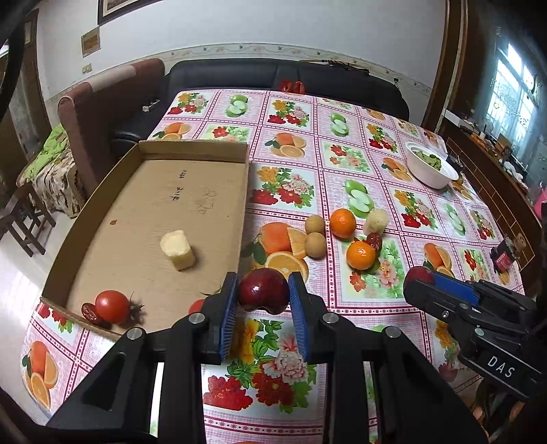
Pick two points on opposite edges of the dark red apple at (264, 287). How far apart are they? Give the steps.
Physical size ≈ 2.3 cm
Endpoints: (263, 309), (265, 267)
Size in the image = √((265 − 263)² + (309 − 267)²) = 42 px
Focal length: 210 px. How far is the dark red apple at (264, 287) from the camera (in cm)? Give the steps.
Depth = focal length × physical size ÷ size in the image = 210 × 2.3 ÷ 42 = 11.5 cm
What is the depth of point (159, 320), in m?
0.166
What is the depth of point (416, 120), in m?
1.237
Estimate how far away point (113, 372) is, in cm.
4.6
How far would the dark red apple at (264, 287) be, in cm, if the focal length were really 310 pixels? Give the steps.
Depth = focal length × physical size ÷ size in the image = 310 × 2.3 ÷ 42 = 17.0 cm
